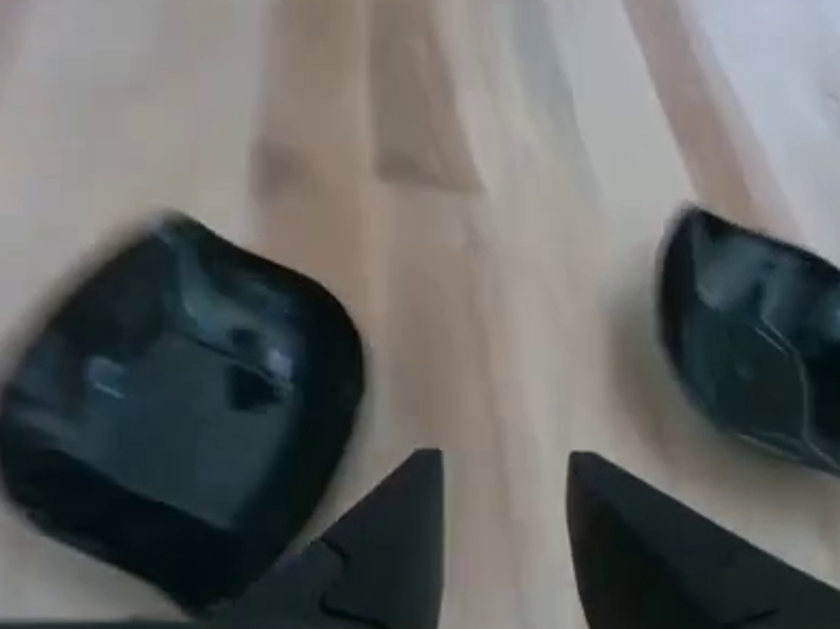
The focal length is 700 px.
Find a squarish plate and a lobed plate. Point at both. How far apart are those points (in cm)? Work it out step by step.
Squarish plate: pixel (171, 410), depth ≈ 18.7 cm
Lobed plate: pixel (785, 378), depth ≈ 21.6 cm
Difference across the image ≈ 17.9 cm
Depth difference = 21.6 - 18.7 = 2.9 cm
Distance = sqrt(difference across the image^2 + depth difference^2) = sqrt(17.9^2 + 2.9^2) = 18.1 cm
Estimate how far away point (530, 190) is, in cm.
27.0
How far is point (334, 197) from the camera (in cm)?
24.8
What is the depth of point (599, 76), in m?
0.32
